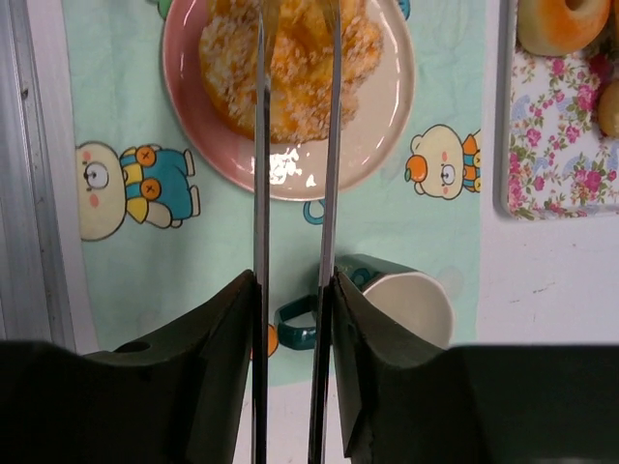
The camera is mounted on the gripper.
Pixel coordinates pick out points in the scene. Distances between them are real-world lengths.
Going straight from pixel [307, 377] to pixel [473, 171] covers 26 centimeters.
Going straight from pixel [578, 34] to pixel [534, 196] covers 16 centimeters.
Going straight from pixel [349, 32] to pixel [491, 252] covers 28 centimeters.
Pixel [578, 34] lies at roughly 35 centimeters from the camera.
From the lens, pixel [234, 343] is about 10 centimeters away.
Pixel [491, 252] sits 40 centimeters from the camera.
Between pixel [349, 32] and pixel [534, 196], the greater distance from the camera belongs to pixel [534, 196].
